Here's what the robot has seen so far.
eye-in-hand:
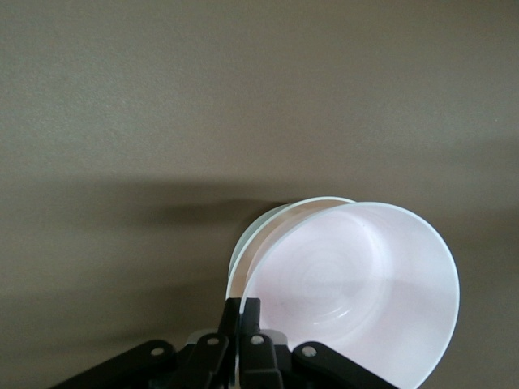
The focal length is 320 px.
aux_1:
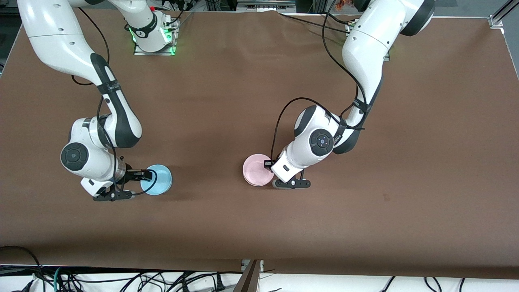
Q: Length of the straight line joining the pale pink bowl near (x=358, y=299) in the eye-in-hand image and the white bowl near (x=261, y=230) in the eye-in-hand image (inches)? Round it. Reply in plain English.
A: distance from the pale pink bowl near (x=358, y=299) in the eye-in-hand image to the white bowl near (x=261, y=230) in the eye-in-hand image is roughly 3 in
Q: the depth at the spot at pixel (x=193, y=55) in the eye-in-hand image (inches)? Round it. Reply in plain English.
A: The spot at pixel (x=193, y=55) in the eye-in-hand image lies at roughly 8 in from the camera.
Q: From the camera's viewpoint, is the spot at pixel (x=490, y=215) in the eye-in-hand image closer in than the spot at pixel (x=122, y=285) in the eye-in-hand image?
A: no
